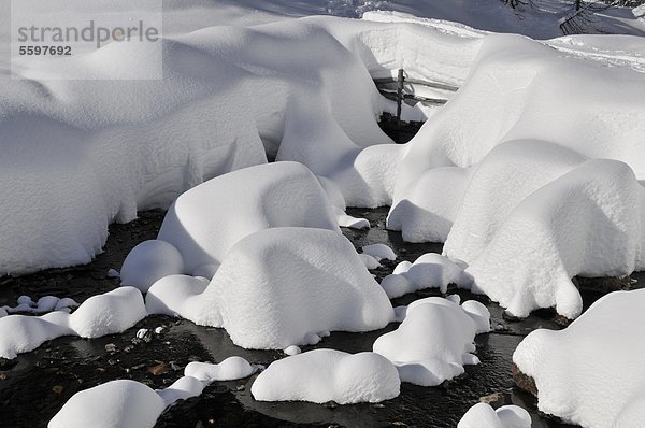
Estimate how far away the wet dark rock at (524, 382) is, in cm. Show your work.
Endpoints: (512, 362), (536, 396)
Real size ≈ 31.5 cm
Apparent size = √((536 - 512)² + (396 - 362)²) = 42 px
Focal length ≈ 890 px
Distance from the camera = focal length · real size / apparent size = 890 · 31.5 / 42 = 667.5 cm
